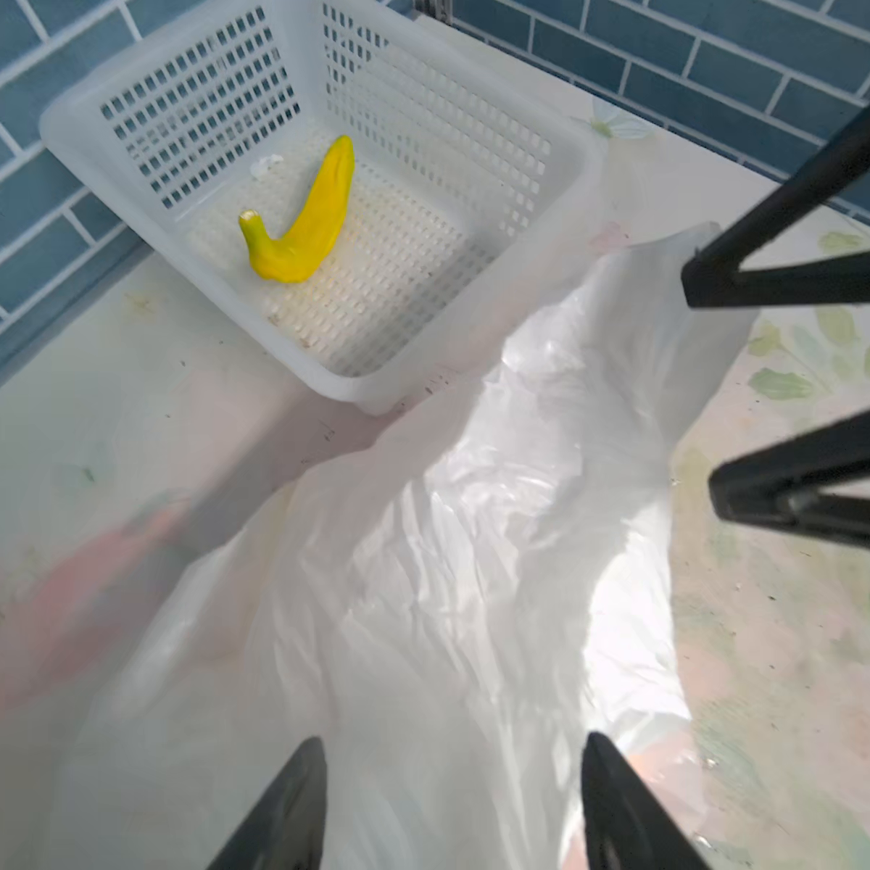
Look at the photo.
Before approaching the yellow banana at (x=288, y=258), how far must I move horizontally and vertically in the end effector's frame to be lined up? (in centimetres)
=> 12.4 centimeters to the left, 5.8 centimeters up
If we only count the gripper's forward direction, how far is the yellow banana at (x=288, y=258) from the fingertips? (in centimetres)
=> approximately 35.7 centimeters
